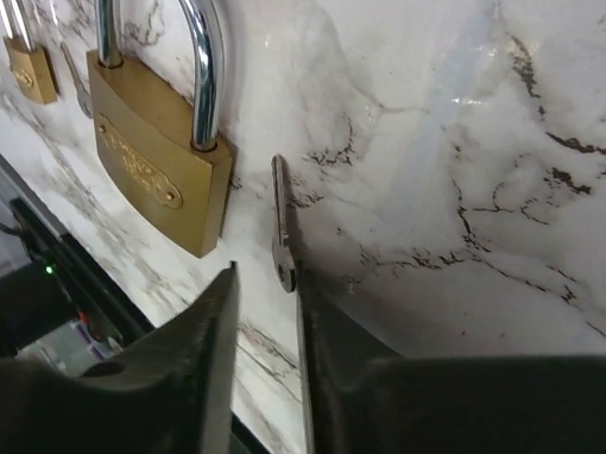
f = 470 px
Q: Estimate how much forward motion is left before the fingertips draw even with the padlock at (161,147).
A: Around 3.1 centimetres.
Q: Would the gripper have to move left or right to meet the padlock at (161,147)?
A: Left.
